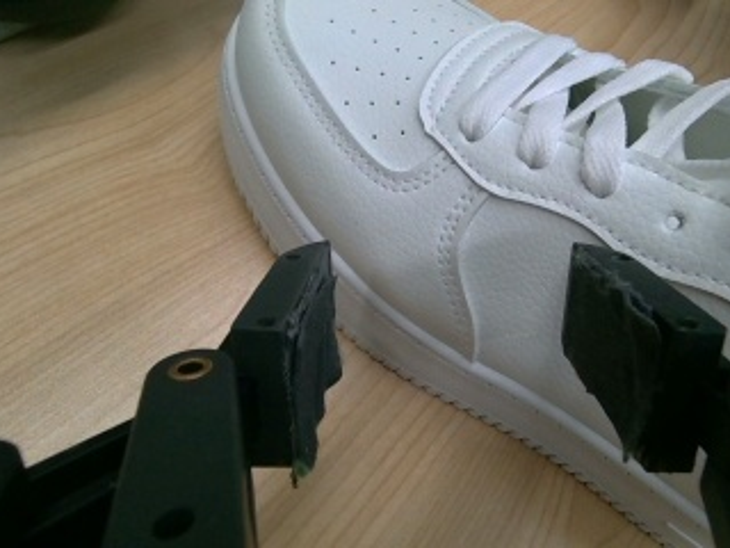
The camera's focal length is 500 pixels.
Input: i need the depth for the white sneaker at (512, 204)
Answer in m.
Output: 0.115 m
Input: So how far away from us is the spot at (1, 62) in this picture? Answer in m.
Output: 0.179 m
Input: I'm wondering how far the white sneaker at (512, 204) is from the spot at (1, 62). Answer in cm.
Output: 18.1 cm
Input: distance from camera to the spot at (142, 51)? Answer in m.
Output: 0.193 m
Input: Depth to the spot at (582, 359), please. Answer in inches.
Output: 3.5 in
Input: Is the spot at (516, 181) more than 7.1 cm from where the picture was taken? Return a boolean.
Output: true
